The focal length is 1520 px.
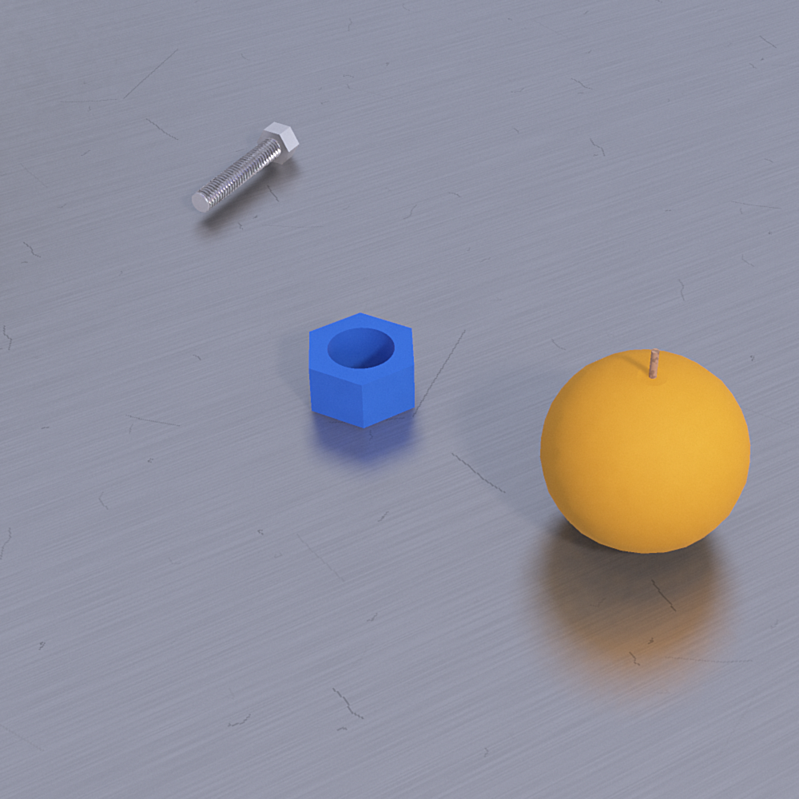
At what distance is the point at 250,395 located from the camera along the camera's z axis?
574mm

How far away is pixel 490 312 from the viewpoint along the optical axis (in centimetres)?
61.3

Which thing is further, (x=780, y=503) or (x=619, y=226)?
(x=619, y=226)

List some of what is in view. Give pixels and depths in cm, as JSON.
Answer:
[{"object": "bolt", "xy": [266, 152], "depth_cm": 69.3}]

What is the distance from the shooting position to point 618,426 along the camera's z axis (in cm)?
46.9

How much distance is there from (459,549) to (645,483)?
0.244 feet

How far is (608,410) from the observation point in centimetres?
47.3

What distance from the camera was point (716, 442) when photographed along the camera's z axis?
1.544 feet

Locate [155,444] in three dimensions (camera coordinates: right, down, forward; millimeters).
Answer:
(-89, 16, 553)

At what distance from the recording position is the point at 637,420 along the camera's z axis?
1.537 ft

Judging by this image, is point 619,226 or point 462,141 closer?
point 619,226

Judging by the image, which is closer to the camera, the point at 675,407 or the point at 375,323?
the point at 675,407

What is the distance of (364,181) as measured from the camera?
692 mm

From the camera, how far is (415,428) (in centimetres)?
55.8

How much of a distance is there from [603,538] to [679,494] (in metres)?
0.032

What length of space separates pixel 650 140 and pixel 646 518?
295 mm

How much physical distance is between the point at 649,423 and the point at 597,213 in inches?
8.63

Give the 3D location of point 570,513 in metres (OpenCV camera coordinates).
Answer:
(0.055, 0.037, 0.488)
